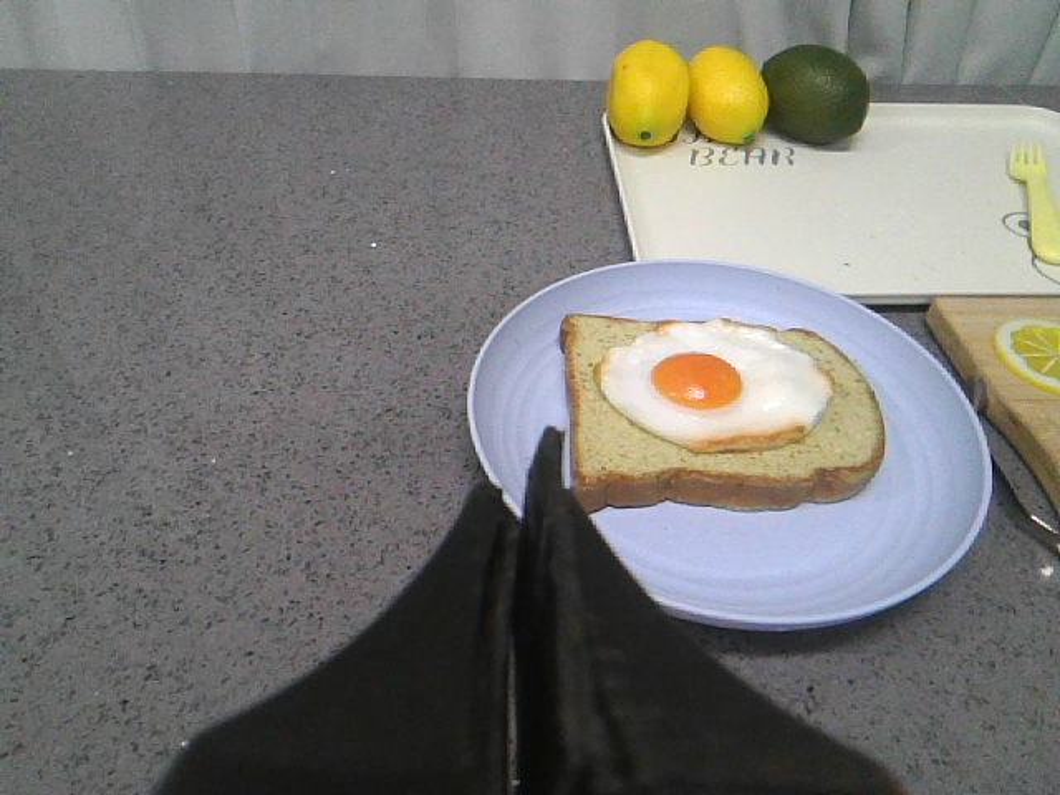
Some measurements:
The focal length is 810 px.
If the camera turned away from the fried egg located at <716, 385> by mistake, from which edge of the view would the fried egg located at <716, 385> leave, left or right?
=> Right
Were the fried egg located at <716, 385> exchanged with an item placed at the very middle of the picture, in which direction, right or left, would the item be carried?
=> Right
